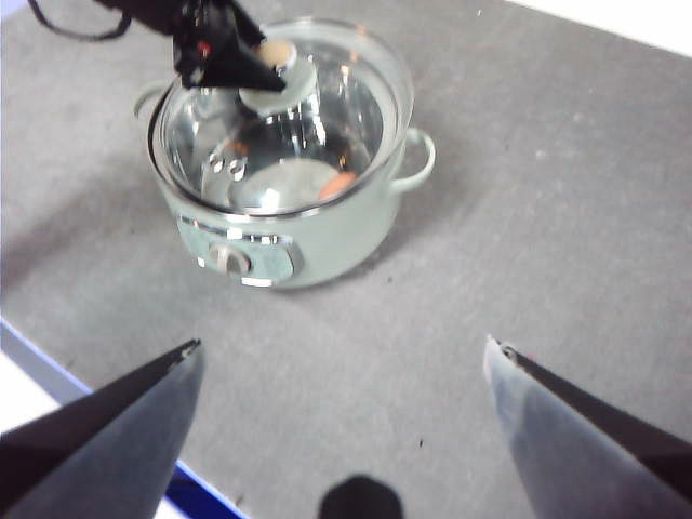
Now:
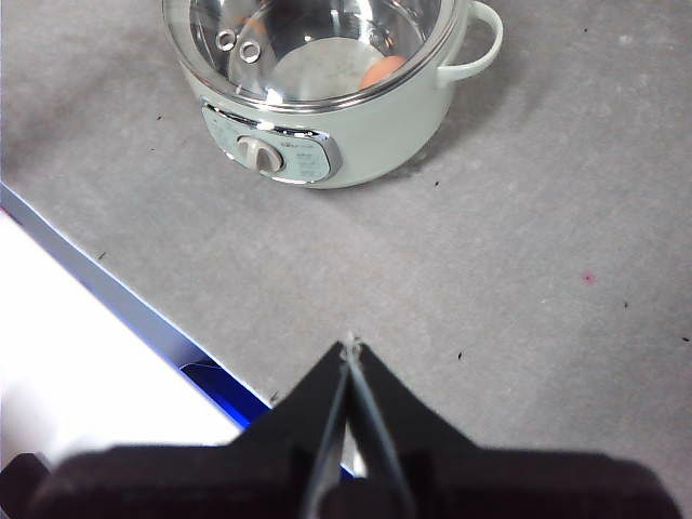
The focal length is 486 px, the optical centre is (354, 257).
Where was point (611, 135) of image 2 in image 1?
[537, 233]
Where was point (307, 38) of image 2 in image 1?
[272, 159]
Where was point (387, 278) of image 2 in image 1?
[349, 370]
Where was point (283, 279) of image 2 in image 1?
[249, 377]
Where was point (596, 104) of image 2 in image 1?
[521, 208]
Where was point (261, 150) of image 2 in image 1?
[230, 256]
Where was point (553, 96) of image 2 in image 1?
[484, 202]
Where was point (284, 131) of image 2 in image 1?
[252, 237]
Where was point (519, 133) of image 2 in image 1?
[459, 234]
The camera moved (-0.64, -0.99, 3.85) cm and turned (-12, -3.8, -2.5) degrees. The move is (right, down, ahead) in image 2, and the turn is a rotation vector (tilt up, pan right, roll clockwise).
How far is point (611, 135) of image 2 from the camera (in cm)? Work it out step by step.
Match in image 1: (537, 233)
Lens distortion: small
With the camera's turn undone = (537, 233) rotated by (12, 3.8, 2.5) degrees = (585, 136)
Parallax in x = 585 - 611 = -26 px
Pixels from centre = 585 - 354 = 231 px
Depth = (focal length * move right - pixels from centre * move ahead) / parallax = (486 * (-0.64) - 231 * 3.85) / (-26) = (-311.04 - 889.35) / (-26) = -1200.39 / (-26) = 46.2 cm
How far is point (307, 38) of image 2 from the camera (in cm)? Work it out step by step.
Match in image 1: (272, 159)
Lens distortion: small
With the camera's turn undone = (272, 159) rotated by (12, 3.8, 2.5) degrees = (307, 45)
Parallax in y = 45 - 38 = 7 px, too small to triangulate
Depth ≈ 50.8 cm
